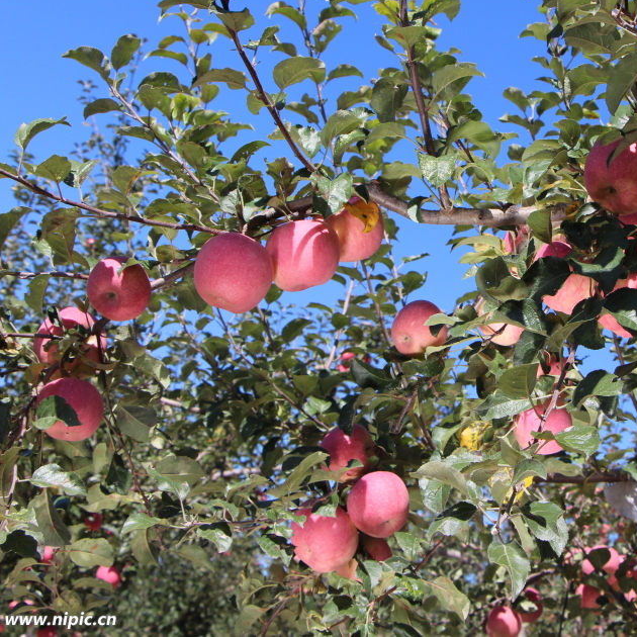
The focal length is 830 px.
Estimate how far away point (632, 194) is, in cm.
79.3
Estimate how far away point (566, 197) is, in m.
0.875
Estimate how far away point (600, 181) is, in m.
0.782
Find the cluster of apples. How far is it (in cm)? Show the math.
Position in the image: (285, 257)
Edges: (194, 284), (382, 223)
Size in pixels = √((382 − 194)² + (284 − 223)²) = 198 px
Physical size ≈ 21.8 cm
Distance from the camera = focal length × physical size / size in pixels = 830 × 21.8 / 198 = 91.4 cm
